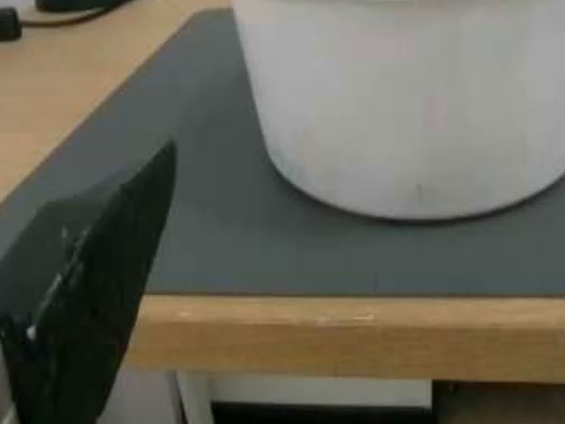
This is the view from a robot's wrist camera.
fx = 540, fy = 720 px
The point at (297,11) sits 9 inches from the camera.
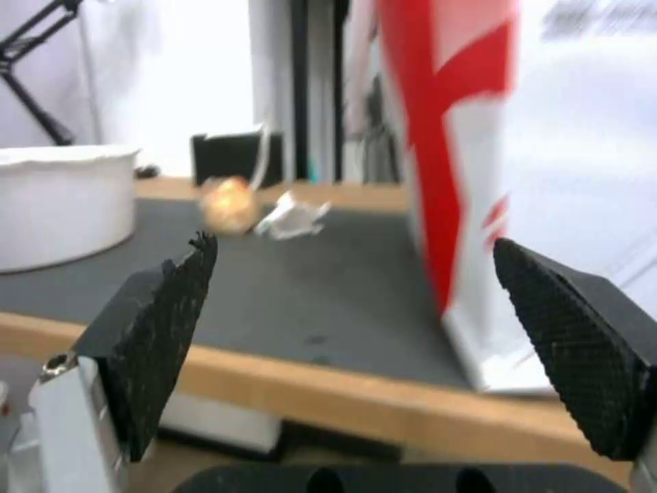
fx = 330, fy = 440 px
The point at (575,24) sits 7 inches from the camera.
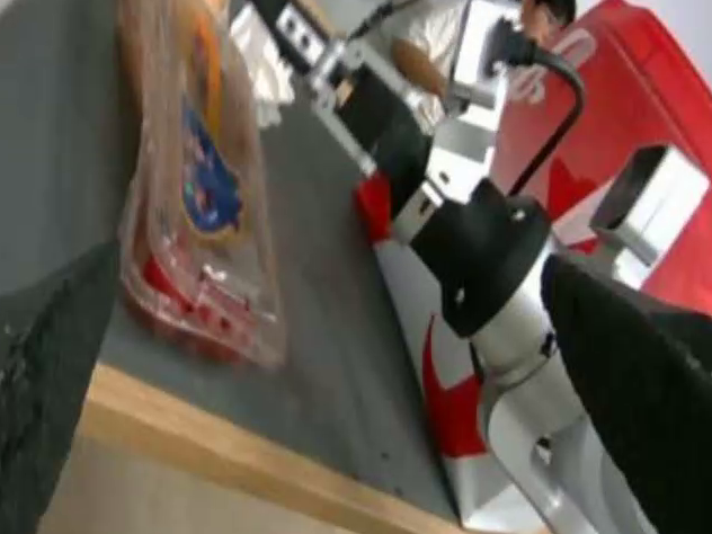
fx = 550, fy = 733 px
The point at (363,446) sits 15 inches from the camera.
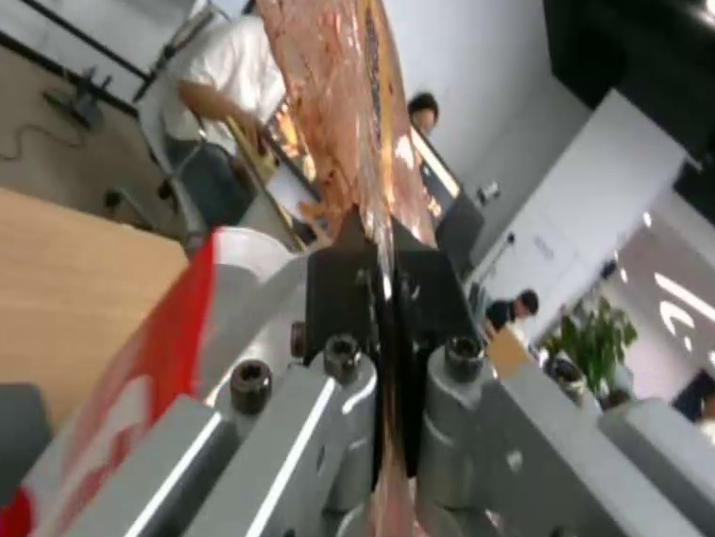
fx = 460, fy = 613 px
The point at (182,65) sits 71 inches from the camera.
